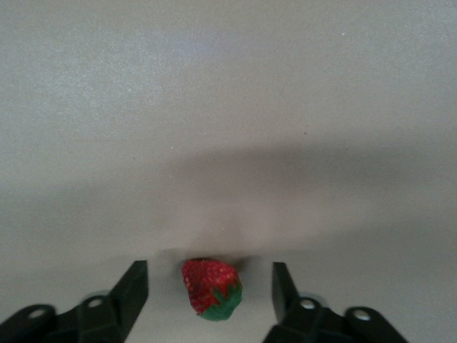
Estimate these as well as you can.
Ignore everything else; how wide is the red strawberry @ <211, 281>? Around 3.2 centimeters, I'd say.
